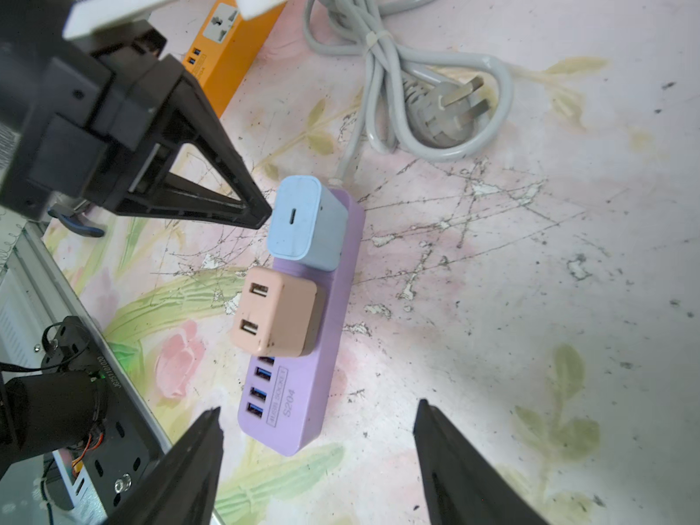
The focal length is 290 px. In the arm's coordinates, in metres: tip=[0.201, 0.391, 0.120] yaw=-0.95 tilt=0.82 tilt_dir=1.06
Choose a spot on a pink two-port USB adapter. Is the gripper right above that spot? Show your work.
Pink two-port USB adapter: at (273, 313)
Where the gripper would land: (386, 385)
Error right in the picture: about -0.038 m
Error up in the picture: about 0.037 m
Picture right, in the arm's axes = (cos(yaw), sin(yaw)) = (cos(-0.95), sin(-0.95)) = (0.582, -0.813)
Picture up, in the arm's axes = (-sin(yaw), cos(yaw)) = (0.813, 0.582)
Move = error right * picture right + error up * picture up = -0.038 * (0.582, -0.813) + 0.037 * (0.813, 0.582) = (0.008, 0.052) m
New position = tip + move = (0.201, 0.391) + (0.008, 0.052) = (0.209, 0.443) m
Length of the move = sqrt(0.008^2 + 0.052^2) = 0.053 m
Lined up (within 0.02 m)? 0.053 >= 0.02, so no
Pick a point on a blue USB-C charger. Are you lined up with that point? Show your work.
Blue USB-C charger: at (300, 222)
Where the gripper would land: (386, 385)
Error right in the picture: about -0.024 m
Error up in the picture: about 0.078 m
Picture right, in the arm's axes = (cos(yaw), sin(yaw)) = (cos(-0.95), sin(-0.95)) = (0.582, -0.813)
Picture up, in the arm's axes = (-sin(yaw), cos(yaw)) = (0.813, 0.582)
Move = error right * picture right + error up * picture up = -0.024 * (0.582, -0.813) + 0.078 * (0.813, 0.582) = (0.049, 0.065) m
New position = tip + move = (0.201, 0.391) + (0.049, 0.065) = (0.250, 0.456) m
Length of the move = sqrt(0.049^2 + 0.065^2) = 0.081 m
Lined up (within 0.02 m)? 0.081 >= 0.02, so no
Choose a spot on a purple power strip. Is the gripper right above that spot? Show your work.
Purple power strip: at (339, 318)
Where the gripper would land: (386, 385)
Error right in the picture: about -0.027 m
Error up in the picture: about 0.039 m
Picture right, in the arm's axes = (cos(yaw), sin(yaw)) = (cos(-0.95), sin(-0.95)) = (0.582, -0.813)
Picture up, in the arm's axes = (-sin(yaw), cos(yaw)) = (0.813, 0.582)
Move = error right * picture right + error up * picture up = -0.027 * (0.582, -0.813) + 0.039 * (0.813, 0.582) = (0.016, 0.045) m
New position = tip + move = (0.201, 0.391) + (0.016, 0.045) = (0.217, 0.436) m
Length of the move = sqrt(0.016^2 + 0.045^2) = 0.048 m
Lined up (within 0.02 m)? 0.048 >= 0.02, so no
